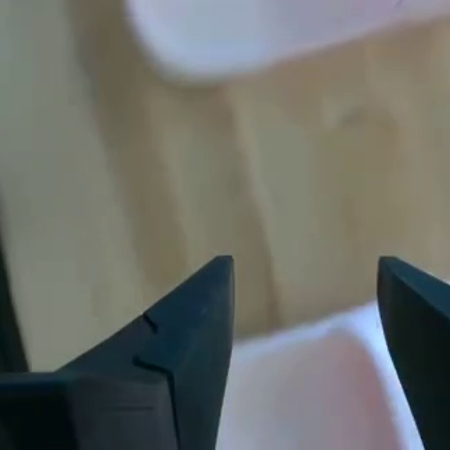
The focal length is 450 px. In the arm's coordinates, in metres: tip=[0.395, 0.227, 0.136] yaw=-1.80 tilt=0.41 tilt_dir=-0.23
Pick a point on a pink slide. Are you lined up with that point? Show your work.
Pink slide: pixel (297, 365)
Going straight down, the gripper lands at: (293, 248)
Offset right in the image ≈ 0.003 m
Offset up in the image ≈ -0.064 m
Image right, in the arm's axes = (cos(yaw), sin(yaw)) = (cos(-1.80), sin(-1.80)) = (-0.227, -0.974)
Image up, in the arm's axes = (-sin(yaw), cos(yaw)) = (0.974, -0.227)
Move = offset right × image right + offset up × image up = 0.003 × (-0.227, -0.974) + (-0.064) × (0.974, -0.227) = (-0.063, 0.012) m
New position = tip + move = (0.395, 0.227) + (-0.063, 0.012) = (0.332, 0.239) m
Length of the move = √((-0.063)² + 0.012²) = 0.064 m
Lined up (within 0.02 m)? 0.064 ≥ 0.02, so no
